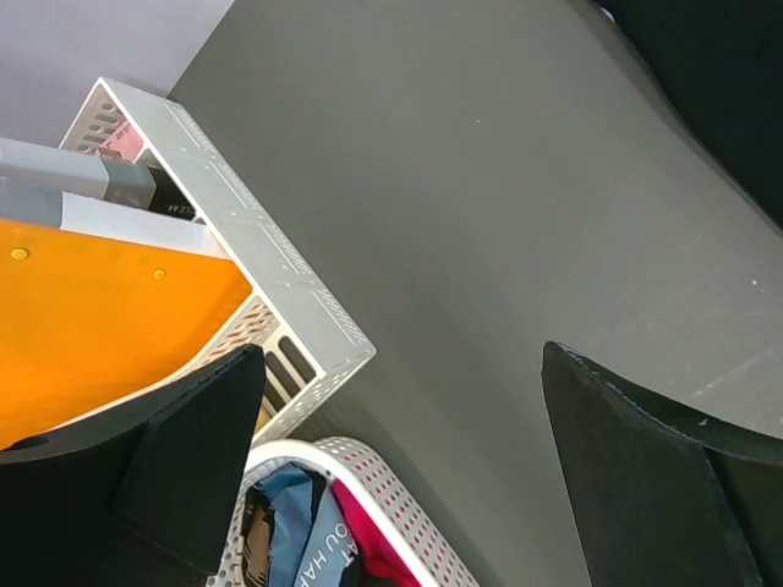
Q1. Left or right: which way does the black cloth located at (713, 51) travel to reach the orange folder located at (104, 317) in this shot?
A1. left

Q2. Toward the black cloth located at (713, 51) in the image: is the orange folder located at (104, 317) moved up or down?
A2. up

